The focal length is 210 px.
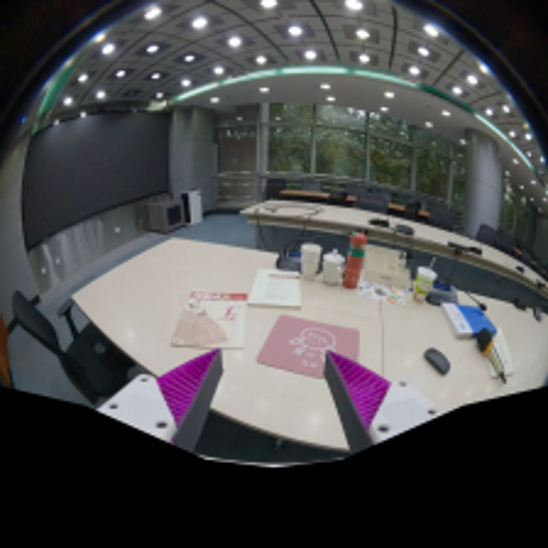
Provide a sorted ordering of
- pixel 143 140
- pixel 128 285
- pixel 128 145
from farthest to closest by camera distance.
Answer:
pixel 143 140 > pixel 128 145 > pixel 128 285

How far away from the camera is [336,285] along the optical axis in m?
0.865

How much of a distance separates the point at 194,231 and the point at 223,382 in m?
3.962

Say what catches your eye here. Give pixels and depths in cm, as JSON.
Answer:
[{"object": "pale table", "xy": [148, 307], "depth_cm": 69.2}, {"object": "small dark mouse", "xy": [436, 360], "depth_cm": 44.0}, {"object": "red bottle", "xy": [355, 260], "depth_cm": 78.6}, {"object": "flat pinkish mat", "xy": [309, 343], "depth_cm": 57.5}]

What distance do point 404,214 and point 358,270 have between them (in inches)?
97.77

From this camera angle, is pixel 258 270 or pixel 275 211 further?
pixel 275 211

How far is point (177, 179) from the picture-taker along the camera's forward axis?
13.769 feet

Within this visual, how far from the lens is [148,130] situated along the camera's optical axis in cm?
307.6

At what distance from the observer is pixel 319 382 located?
0.457 metres

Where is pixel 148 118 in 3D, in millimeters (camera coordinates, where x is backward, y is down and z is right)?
(-2919, -3238, -2646)

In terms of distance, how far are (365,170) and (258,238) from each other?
3696mm

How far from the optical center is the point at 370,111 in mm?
3470

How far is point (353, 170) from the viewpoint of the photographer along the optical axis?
14.925 feet

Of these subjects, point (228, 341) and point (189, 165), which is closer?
point (228, 341)

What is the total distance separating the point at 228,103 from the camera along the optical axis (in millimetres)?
3800

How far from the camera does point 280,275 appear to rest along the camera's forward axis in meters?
0.906

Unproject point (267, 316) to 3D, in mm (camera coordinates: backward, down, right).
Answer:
(-681, 140, -21)

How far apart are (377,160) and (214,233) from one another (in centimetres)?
419.8
